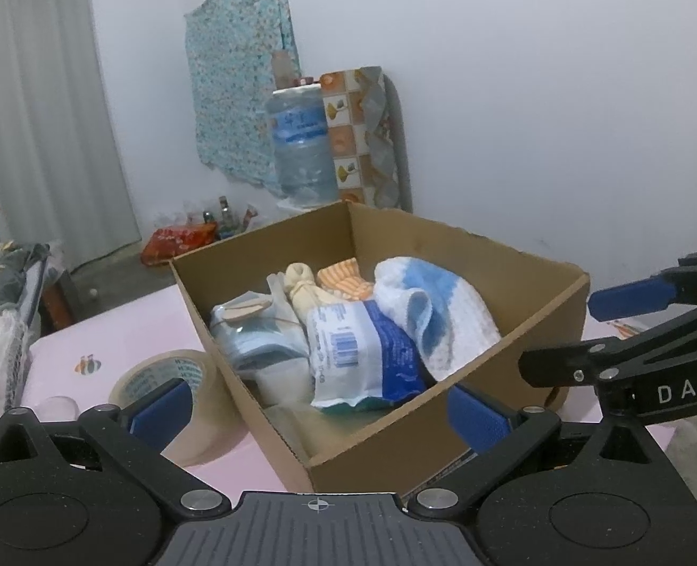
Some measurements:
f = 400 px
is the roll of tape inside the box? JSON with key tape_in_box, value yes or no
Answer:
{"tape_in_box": "no"}
What depth would a depth sensor at the camera report for the cream rolled cloth seen at (303, 286)? A rough figure will do.
Answer:
about 40 centimeters
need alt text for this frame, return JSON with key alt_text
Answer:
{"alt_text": "Wrist camera view of an open box holding cloths and plastic packs on a pink table, with a roll of tape beside it and gripper fingers in the foreground"}
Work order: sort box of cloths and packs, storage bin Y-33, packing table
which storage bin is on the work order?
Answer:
Y-33
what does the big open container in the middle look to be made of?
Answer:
brown cardboard
